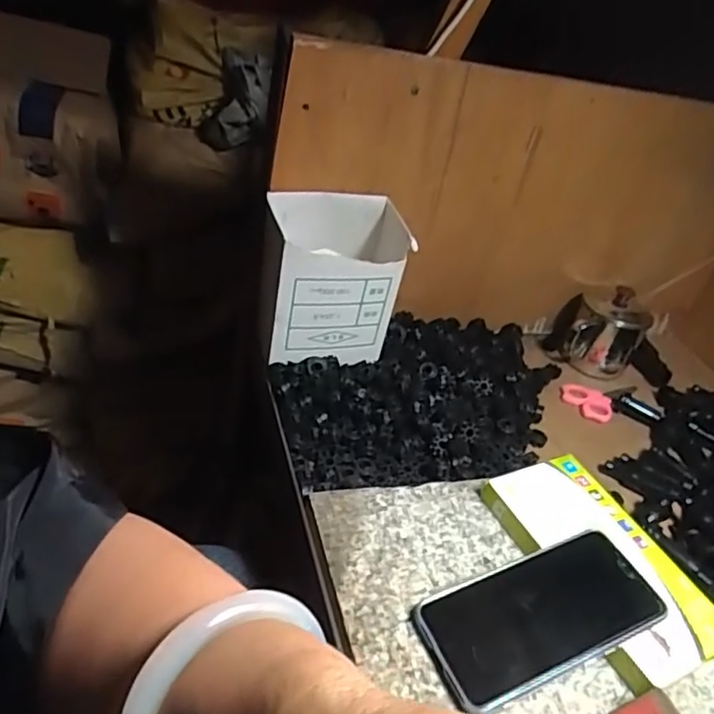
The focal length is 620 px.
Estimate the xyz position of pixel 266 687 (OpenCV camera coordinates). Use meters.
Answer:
(-0.023, 0.083, 0.156)

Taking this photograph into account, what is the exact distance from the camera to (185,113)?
939mm

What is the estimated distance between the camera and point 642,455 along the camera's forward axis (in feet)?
2.082

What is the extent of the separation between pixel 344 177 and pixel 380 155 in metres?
0.040

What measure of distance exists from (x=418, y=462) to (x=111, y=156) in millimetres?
652

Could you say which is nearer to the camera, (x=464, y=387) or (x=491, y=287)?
(x=464, y=387)

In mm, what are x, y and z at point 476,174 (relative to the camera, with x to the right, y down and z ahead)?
(116, -177, 602)

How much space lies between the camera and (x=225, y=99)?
3.008ft

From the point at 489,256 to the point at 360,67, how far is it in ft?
0.858

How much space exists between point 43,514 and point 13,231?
83.8 centimetres

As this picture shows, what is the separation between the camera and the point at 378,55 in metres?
0.492

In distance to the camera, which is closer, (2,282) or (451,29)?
(451,29)

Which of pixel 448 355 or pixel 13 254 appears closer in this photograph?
pixel 448 355

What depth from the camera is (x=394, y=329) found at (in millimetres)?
672

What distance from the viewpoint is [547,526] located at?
461mm

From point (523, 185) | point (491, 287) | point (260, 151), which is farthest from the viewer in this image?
point (260, 151)

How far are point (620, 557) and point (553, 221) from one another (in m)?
0.365

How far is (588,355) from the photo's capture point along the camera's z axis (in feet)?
2.454

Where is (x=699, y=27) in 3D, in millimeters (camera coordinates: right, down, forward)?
(460, -442, 833)

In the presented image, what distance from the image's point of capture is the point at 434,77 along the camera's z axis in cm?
52.5

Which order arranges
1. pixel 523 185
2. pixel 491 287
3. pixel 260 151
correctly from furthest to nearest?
1. pixel 260 151
2. pixel 491 287
3. pixel 523 185

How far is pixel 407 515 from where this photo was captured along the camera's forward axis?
48.0 cm

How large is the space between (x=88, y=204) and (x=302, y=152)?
1.598 ft
